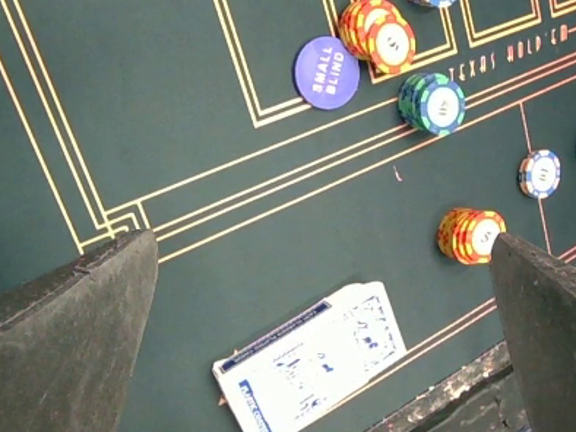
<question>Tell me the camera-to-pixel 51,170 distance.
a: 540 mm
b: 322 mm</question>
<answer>b</answer>
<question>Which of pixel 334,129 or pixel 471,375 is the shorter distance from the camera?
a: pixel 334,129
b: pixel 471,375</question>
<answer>a</answer>
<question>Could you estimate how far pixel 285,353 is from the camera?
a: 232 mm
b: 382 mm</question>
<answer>b</answer>
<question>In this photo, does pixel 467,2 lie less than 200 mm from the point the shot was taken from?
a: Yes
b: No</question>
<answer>b</answer>
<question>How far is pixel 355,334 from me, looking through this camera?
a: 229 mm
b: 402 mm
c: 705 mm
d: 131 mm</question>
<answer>b</answer>
